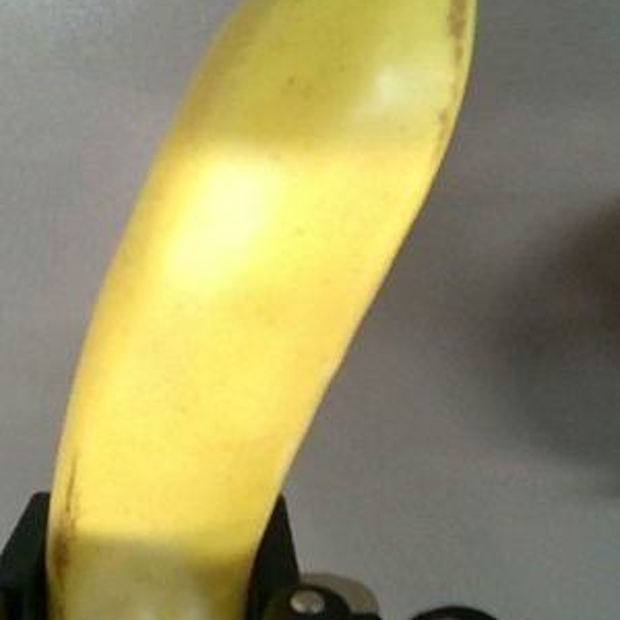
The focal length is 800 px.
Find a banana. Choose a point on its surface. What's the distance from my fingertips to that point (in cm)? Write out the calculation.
Where the fingertips would meet: pixel (154, 565), depth ≈ 16.4 cm
Banana: pixel (302, 151), depth ≈ 10.3 cm
Ahead = object depth - fingertip depth = 10.3 - 16.4 = -6.1 cm
Right of the fingertips ≈ 2.3 cm
Down from the fingertips ≈ -7.7 cm
Total distance = sqrt(ahead^2 + right^2 + down^2) = sqrt((-6.1)^2 + 2.3^2 + (-7.7)^2) = 10.1 cm
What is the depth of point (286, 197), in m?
0.105
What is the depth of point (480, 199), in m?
0.197
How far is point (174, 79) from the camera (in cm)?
19.6
